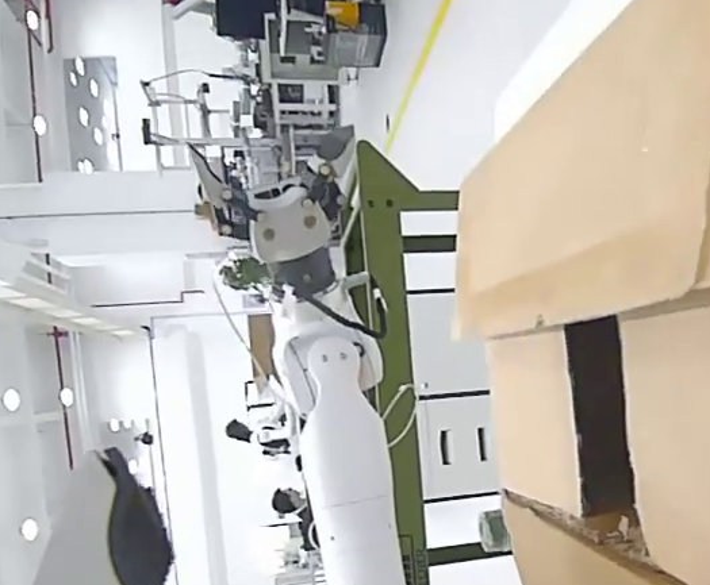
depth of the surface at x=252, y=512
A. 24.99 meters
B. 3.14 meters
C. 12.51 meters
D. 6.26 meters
D. 6.26 meters
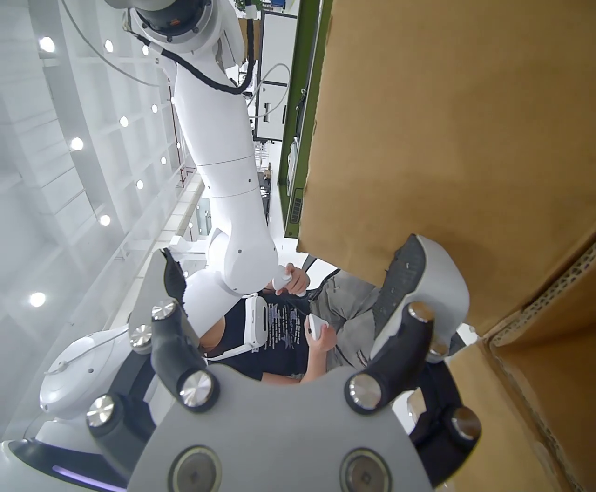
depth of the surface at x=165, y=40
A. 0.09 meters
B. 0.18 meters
B. 0.18 meters
